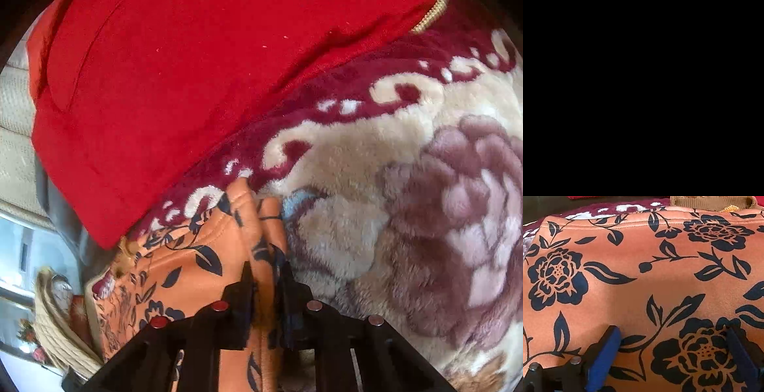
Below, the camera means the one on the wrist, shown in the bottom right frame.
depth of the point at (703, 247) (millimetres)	125
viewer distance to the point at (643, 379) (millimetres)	87
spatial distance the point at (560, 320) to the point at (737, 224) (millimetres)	198
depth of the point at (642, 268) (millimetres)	124
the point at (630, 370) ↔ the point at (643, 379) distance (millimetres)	10
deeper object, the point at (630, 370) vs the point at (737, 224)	point at (737, 224)
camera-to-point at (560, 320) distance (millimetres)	114
